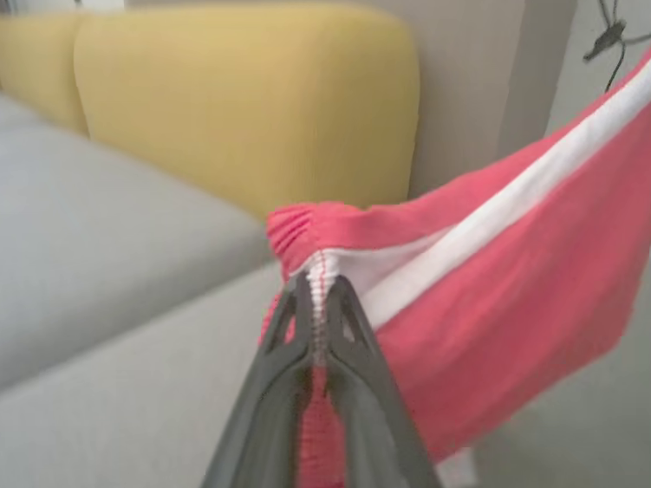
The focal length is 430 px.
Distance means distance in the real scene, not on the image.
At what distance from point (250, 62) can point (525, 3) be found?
0.460 metres

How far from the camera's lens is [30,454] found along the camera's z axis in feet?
1.014

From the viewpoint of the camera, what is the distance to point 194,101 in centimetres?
85.2

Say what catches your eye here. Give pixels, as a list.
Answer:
- garment (524, 268)

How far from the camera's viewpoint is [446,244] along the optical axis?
0.123 metres

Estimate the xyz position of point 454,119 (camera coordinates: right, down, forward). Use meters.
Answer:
(0.242, -0.236, 0.797)

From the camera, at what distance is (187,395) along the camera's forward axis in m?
0.355

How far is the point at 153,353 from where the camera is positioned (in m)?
0.400

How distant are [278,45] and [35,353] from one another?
0.548 m

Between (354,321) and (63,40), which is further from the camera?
(63,40)

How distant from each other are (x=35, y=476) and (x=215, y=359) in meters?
0.153

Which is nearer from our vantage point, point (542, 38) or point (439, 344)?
point (439, 344)

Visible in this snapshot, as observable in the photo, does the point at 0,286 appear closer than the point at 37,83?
Yes

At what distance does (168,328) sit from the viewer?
43.1 centimetres

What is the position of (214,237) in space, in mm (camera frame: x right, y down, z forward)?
(-178, -10, 673)

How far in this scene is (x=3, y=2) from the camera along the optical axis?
2597mm

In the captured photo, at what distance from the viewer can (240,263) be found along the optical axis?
68.2cm

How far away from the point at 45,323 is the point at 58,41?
127.7 centimetres
